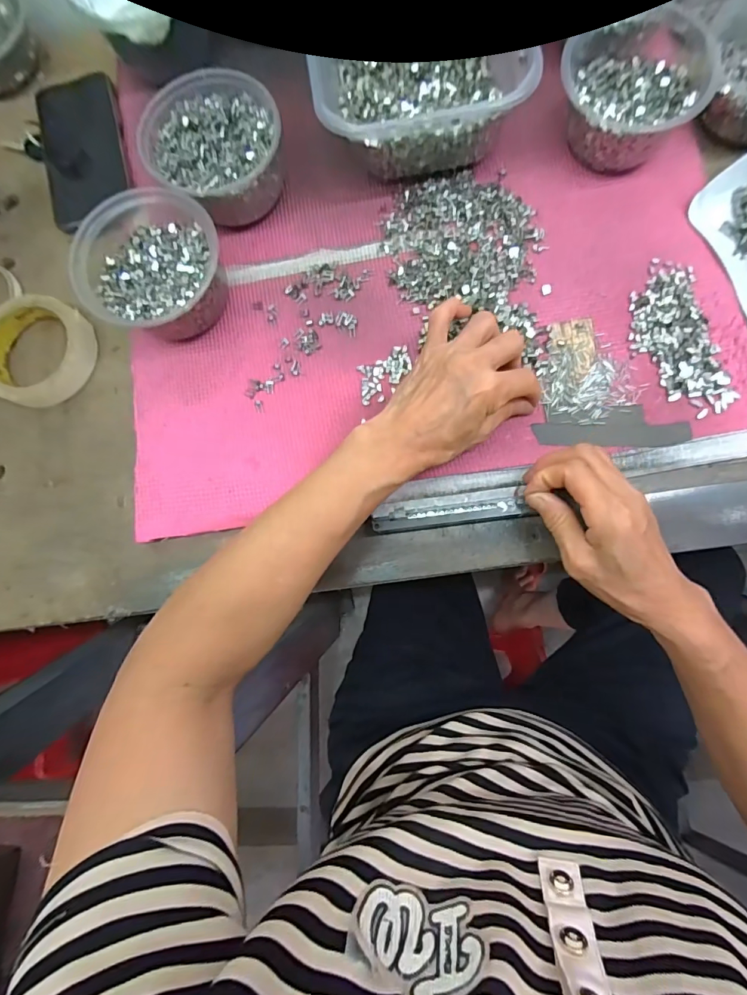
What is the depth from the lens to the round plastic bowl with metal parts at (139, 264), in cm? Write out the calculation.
Opposite edges: (69, 273), (226, 273)
True span parallel to the image plane ≈ 13.2 cm
Span in pixels = 226 - 69 = 157 px
Focal length ≈ 440 px
Distance from the camera = focal length * true span / span in pixels = 440 * 13.2 / 157 = 37.0 cm
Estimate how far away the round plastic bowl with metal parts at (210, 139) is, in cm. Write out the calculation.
Opposite edges: (219, 68), (220, 226)
True span parallel to the image plane ≈ 13.8 cm
Span in pixels = sqrt((220 - 219)^2 + (226 - 68)^2) = 158 px
Distance from the camera = focal length * true span / span in pixels = 440 * 13.8 / 158 = 38.4 cm
